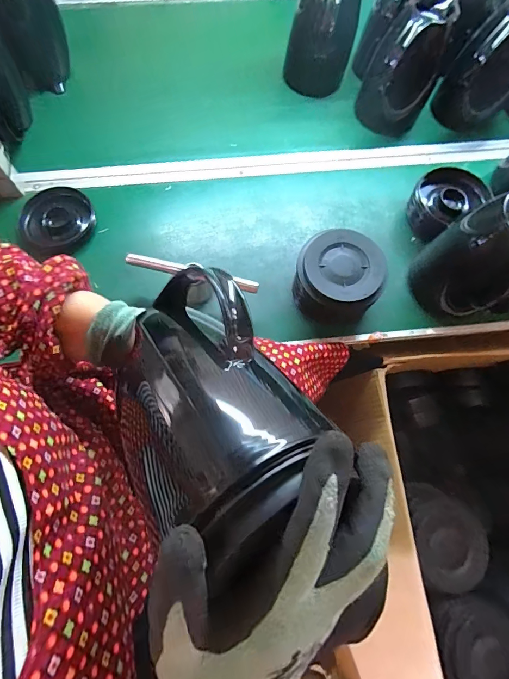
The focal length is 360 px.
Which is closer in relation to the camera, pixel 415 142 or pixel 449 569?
pixel 449 569

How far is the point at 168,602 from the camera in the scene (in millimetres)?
163

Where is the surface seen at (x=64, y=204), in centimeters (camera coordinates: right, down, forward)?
(-33.2, -23.8, 58.9)

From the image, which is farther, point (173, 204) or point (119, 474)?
point (173, 204)

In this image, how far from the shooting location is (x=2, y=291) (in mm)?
316

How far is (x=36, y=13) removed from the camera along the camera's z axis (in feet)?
1.847

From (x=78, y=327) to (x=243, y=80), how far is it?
69.8 centimetres

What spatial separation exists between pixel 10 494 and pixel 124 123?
0.829 m

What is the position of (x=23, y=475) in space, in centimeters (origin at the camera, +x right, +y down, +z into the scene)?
(-15.3, 8.8, 24.2)

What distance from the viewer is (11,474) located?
23.5cm

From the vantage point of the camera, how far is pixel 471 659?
0.547 meters

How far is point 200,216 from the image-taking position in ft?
2.062

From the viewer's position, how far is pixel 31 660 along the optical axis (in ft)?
0.705

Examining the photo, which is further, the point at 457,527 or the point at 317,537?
the point at 457,527

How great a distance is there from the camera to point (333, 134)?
2.372ft

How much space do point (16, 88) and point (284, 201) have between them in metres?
0.566

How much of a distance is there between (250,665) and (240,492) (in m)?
0.079

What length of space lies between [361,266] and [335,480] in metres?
0.393

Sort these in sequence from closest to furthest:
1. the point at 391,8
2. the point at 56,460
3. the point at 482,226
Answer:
the point at 56,460
the point at 482,226
the point at 391,8

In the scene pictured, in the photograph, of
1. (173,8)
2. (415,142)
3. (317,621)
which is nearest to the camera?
(317,621)

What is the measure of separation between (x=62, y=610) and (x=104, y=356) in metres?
0.173

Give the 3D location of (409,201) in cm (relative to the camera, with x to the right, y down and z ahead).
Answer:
(28.7, -26.1, 67.0)

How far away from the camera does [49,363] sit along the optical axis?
329mm
